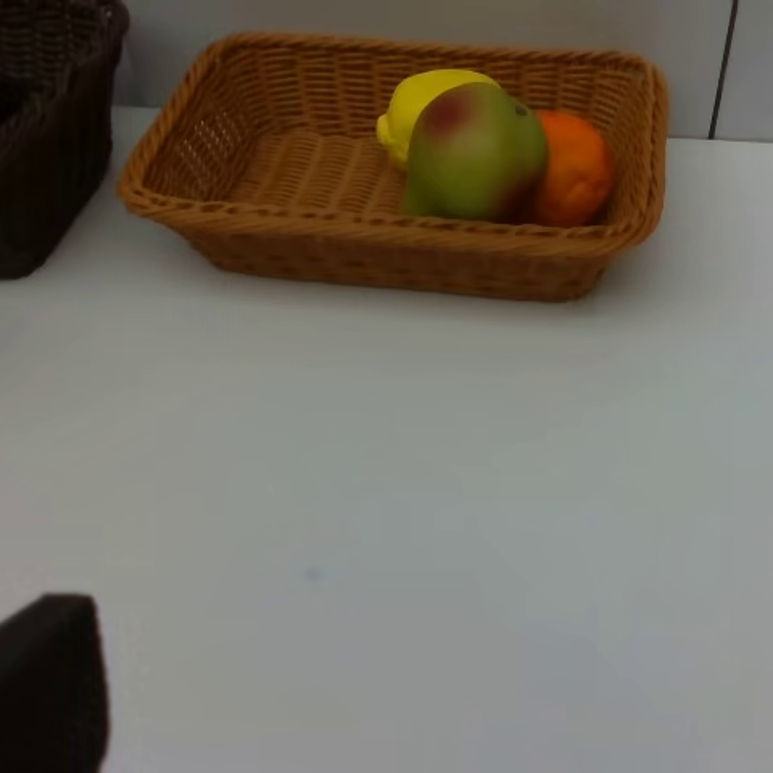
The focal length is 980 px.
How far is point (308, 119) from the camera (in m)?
0.683
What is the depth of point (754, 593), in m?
0.440
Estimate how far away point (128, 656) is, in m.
0.422
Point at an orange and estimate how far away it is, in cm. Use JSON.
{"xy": [569, 163], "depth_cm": 56.4}
